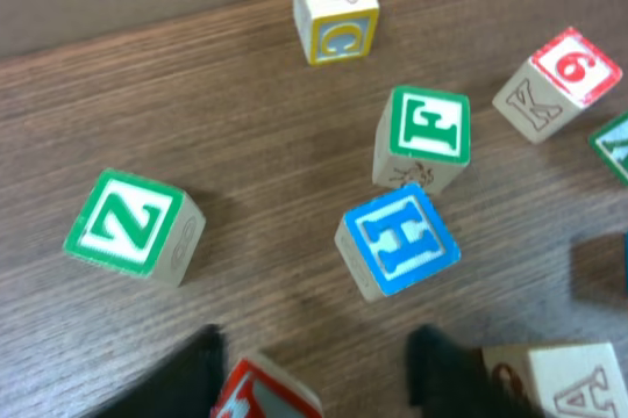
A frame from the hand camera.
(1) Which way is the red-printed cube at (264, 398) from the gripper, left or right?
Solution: left
